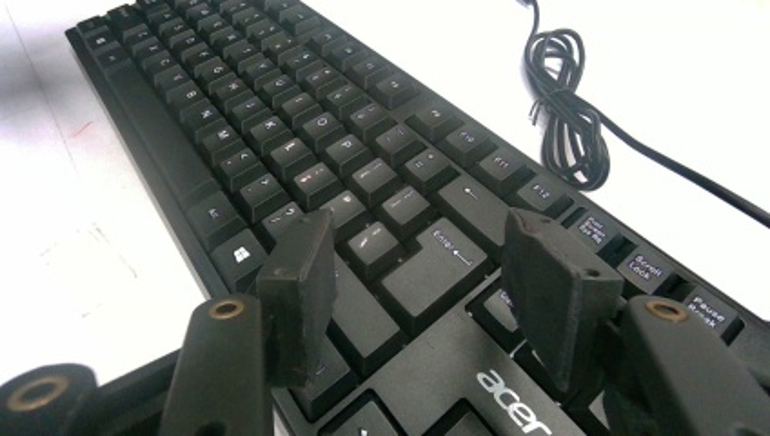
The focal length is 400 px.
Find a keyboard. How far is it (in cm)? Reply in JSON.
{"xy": [278, 126], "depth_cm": 17.4}
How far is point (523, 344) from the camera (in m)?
0.12
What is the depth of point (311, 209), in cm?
15.1
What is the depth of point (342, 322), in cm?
12.2
